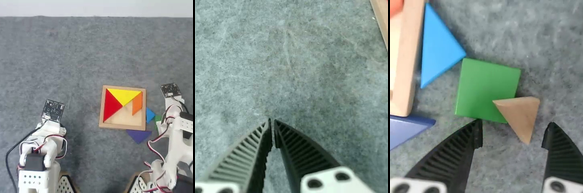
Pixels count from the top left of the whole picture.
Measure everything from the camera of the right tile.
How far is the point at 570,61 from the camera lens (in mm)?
120

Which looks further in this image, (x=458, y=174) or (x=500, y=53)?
(x=500, y=53)

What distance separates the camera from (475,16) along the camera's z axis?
10.9cm

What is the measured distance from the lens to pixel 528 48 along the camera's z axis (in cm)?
11.6

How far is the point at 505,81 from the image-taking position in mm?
115

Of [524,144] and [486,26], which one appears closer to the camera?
[486,26]

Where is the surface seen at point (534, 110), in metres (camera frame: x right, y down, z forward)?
(0.031, 0.009, 0.118)

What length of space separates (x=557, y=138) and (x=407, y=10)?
0.360ft

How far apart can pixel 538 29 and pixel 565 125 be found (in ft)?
0.235

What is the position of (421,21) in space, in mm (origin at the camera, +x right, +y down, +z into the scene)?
(-37, -42, 103)

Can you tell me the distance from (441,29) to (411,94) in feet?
0.147

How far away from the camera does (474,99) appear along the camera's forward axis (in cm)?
11.8

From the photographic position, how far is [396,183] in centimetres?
7.4

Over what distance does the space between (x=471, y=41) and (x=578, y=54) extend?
0.070m

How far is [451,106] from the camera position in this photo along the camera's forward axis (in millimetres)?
125

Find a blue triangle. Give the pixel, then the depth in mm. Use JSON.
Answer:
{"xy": [437, 48], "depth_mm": 108}

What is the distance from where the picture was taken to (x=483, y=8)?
108 mm

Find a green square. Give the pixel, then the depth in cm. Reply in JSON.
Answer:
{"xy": [487, 89], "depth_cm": 11.6}

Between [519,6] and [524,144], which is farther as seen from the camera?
[524,144]

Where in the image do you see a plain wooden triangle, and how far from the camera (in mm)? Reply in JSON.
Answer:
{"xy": [520, 114], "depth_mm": 115}
